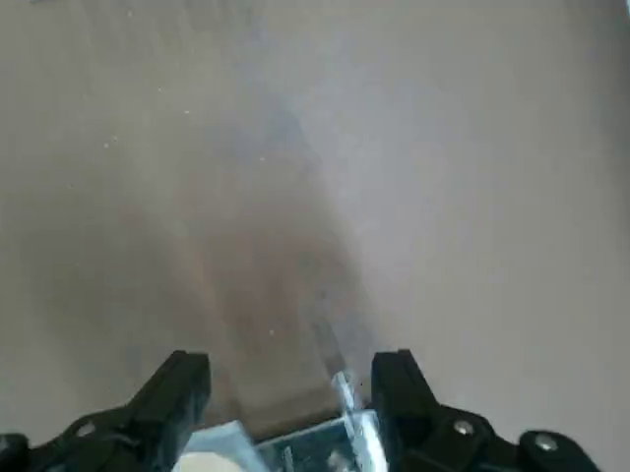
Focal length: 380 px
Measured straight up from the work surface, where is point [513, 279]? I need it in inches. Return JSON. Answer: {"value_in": 0.0}
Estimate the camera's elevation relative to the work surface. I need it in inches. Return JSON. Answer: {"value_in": 13.4}
